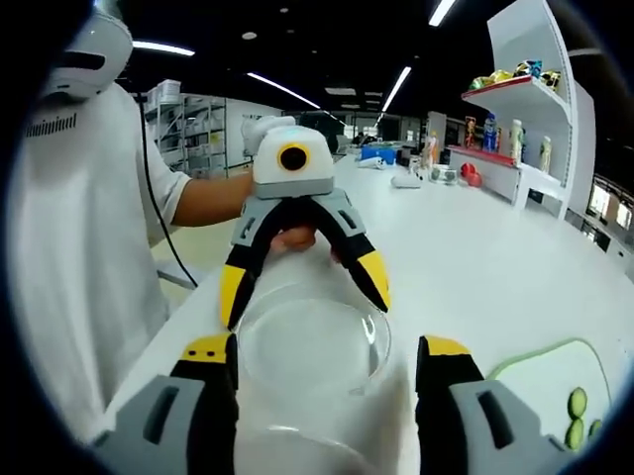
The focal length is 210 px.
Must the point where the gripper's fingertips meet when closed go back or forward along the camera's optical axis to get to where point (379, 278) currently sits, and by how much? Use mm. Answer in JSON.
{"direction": "forward", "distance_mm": 30}

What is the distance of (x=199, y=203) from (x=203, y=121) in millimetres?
5142

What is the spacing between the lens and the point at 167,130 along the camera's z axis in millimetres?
3053

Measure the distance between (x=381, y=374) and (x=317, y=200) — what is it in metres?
0.162

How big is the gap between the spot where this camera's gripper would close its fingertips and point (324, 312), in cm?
4.5

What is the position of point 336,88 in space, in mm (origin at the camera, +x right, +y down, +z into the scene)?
(192, -4425, 5006)

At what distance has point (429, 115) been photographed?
535.0 cm

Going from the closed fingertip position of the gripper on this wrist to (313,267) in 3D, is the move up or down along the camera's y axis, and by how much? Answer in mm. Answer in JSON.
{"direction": "up", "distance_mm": 23}

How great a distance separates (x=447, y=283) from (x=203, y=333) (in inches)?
9.50

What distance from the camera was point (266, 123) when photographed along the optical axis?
181 millimetres

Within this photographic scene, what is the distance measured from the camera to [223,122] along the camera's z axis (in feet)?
13.262

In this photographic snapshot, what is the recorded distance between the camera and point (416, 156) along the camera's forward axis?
95.2cm

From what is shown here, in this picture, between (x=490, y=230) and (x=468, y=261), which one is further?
(x=490, y=230)

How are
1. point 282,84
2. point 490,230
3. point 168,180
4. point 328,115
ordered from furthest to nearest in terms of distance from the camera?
point 328,115 → point 282,84 → point 490,230 → point 168,180

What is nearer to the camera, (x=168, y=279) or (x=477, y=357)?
(x=477, y=357)

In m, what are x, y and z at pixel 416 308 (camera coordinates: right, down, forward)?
(0.078, 0.063, 0.170)

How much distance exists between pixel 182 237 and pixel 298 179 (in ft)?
7.927

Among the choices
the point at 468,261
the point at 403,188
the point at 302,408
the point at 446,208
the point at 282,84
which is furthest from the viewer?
the point at 282,84

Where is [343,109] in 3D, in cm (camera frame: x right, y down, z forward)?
(43.3, -416.5, 580.4)

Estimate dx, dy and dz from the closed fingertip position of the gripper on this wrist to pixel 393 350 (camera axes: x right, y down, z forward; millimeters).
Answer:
(36, 27, 5)

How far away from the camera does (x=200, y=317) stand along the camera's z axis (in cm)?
15.0

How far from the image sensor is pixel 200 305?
0.534 feet

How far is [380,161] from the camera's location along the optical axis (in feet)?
2.946

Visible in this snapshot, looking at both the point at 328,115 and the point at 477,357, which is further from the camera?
the point at 328,115

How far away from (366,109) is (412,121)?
5.145 ft

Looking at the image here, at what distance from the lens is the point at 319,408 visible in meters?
0.094

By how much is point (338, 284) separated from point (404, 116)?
23.540ft
